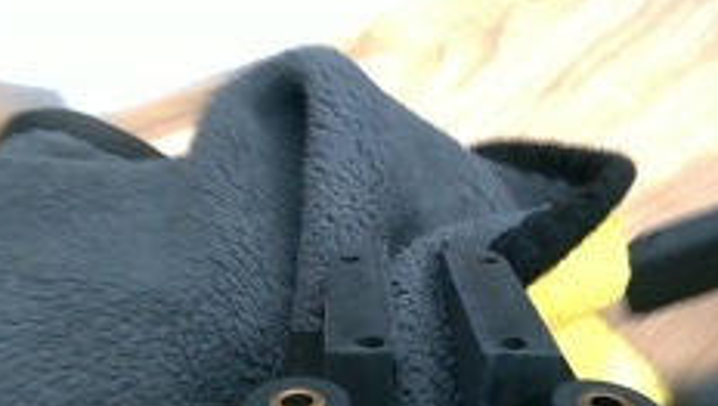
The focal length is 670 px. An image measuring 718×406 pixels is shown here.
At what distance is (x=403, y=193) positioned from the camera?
0.131 metres

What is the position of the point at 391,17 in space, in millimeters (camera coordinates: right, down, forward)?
(15, -84, 315)

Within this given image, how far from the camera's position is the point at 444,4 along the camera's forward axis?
0.335 meters

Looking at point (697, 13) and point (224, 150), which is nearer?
point (224, 150)

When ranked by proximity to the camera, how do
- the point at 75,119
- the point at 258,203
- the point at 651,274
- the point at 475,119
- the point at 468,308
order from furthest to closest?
the point at 475,119, the point at 75,119, the point at 651,274, the point at 258,203, the point at 468,308

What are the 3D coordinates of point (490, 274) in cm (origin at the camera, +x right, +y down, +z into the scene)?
(1.8, 1.0, 9.5)

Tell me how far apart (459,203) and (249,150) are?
0.150 feet

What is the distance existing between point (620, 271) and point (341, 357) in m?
0.094

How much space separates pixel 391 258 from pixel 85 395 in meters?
0.053

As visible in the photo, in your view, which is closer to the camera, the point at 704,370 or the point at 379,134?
the point at 379,134

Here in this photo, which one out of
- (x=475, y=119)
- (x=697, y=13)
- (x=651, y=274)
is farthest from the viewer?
(x=697, y=13)

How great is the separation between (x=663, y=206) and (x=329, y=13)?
0.151m

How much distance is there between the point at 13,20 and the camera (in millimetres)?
228

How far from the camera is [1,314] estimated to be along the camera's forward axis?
0.099 metres

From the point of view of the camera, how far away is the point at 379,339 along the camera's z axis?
79 millimetres

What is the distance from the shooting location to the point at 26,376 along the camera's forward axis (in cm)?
9.3

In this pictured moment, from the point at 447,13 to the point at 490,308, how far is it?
0.871 feet

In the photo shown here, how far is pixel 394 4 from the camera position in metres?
0.325

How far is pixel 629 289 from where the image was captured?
164mm

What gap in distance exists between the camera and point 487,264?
9.8cm

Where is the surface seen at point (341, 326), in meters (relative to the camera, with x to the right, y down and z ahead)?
(-0.002, 0.015, 0.081)

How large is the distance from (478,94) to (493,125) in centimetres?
2.0

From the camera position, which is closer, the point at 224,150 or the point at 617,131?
the point at 224,150
